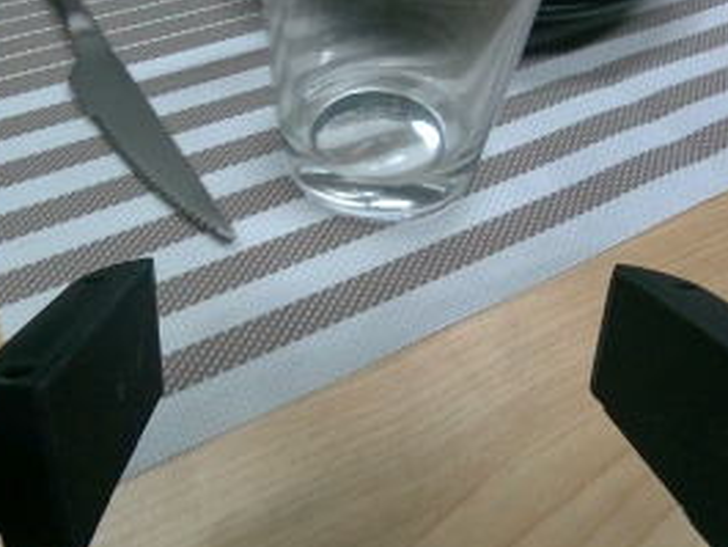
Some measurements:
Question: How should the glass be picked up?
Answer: Gently by its sides, without squeezing hard.

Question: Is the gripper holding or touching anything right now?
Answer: No, the gripper's fingers are open with nothing between them.

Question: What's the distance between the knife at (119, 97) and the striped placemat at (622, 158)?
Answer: 6.9 in

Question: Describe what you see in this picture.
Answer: A clear drinking glass and a serrated metal knife sit on a striped placemat on a light wooden table, with part of a dark object behind the glass and two black gripper fingers in the foreground.

